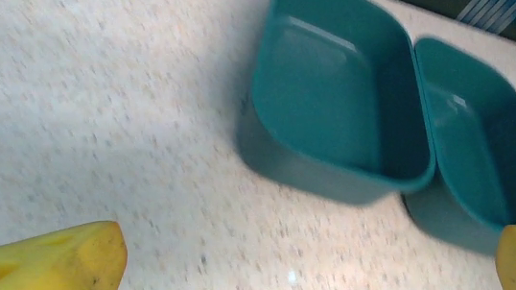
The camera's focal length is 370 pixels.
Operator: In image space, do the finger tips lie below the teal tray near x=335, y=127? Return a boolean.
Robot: true
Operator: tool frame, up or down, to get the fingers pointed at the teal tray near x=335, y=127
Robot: down
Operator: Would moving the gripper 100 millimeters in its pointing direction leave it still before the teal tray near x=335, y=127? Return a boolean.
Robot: true
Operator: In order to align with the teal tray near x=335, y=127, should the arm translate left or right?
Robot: right
